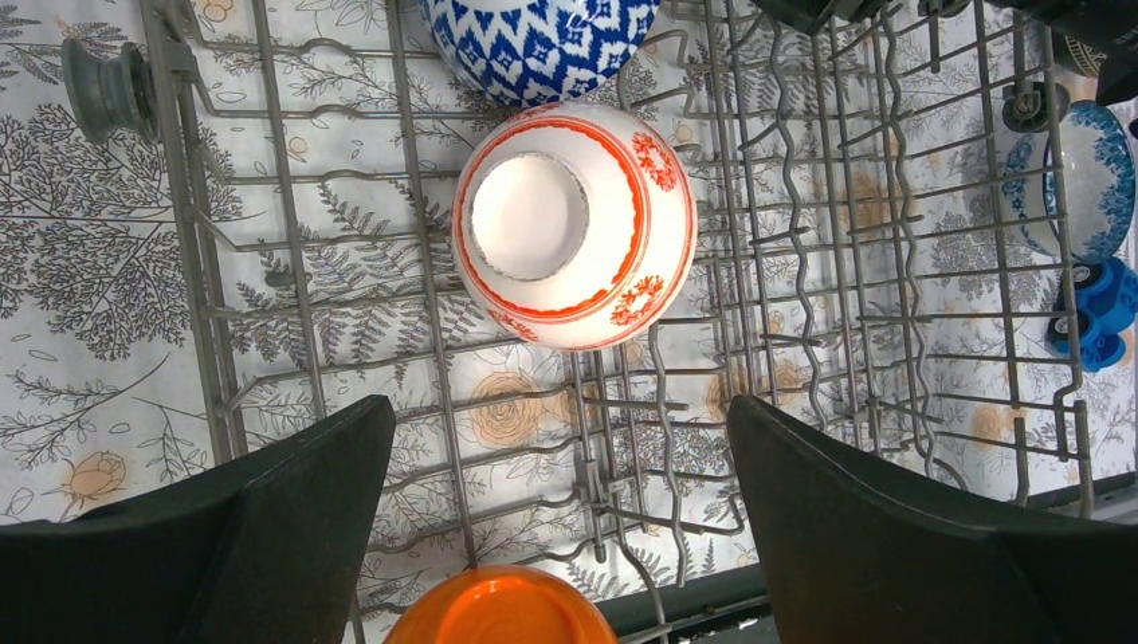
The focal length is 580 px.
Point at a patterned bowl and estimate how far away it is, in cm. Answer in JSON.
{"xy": [575, 204], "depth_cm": 21.0}
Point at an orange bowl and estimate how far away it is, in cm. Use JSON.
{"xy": [499, 603], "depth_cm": 22.3}
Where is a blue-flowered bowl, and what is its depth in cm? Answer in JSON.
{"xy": [1097, 148], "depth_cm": 44.6}
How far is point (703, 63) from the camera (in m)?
0.348
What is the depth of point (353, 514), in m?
0.120
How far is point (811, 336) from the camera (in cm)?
38.5
